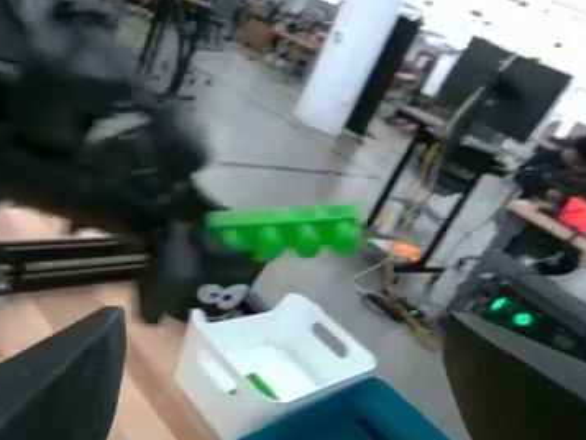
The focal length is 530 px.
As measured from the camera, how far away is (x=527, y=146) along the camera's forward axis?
3.36 m

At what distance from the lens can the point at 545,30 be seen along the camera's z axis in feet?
17.43

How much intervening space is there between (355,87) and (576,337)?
379.4 cm

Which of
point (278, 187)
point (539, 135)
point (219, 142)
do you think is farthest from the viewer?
point (219, 142)

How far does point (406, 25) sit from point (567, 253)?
3582 millimetres

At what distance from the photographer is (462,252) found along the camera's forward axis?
12.732 ft

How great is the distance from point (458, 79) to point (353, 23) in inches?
101.34

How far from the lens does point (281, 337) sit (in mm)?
673

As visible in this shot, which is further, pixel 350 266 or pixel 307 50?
pixel 307 50

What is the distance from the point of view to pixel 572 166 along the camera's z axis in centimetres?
365.7

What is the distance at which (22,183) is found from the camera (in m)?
0.32

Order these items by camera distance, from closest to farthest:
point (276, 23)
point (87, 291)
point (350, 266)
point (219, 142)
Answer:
point (87, 291)
point (350, 266)
point (219, 142)
point (276, 23)

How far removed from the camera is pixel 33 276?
1.873 feet

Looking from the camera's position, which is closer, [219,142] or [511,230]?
[511,230]

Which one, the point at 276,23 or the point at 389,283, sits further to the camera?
the point at 276,23

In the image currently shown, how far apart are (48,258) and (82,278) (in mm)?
48

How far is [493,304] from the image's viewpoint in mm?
3001

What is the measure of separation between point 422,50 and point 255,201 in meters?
3.20

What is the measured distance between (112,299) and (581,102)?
556.1 centimetres

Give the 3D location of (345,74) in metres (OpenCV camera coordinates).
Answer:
(0.540, -1.547, 5.847)

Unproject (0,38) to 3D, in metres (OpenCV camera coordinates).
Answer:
(-0.203, -0.126, 0.354)

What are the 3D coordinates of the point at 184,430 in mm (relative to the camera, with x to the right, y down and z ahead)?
(-105, 204, 499)

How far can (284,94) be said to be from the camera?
6.44 metres
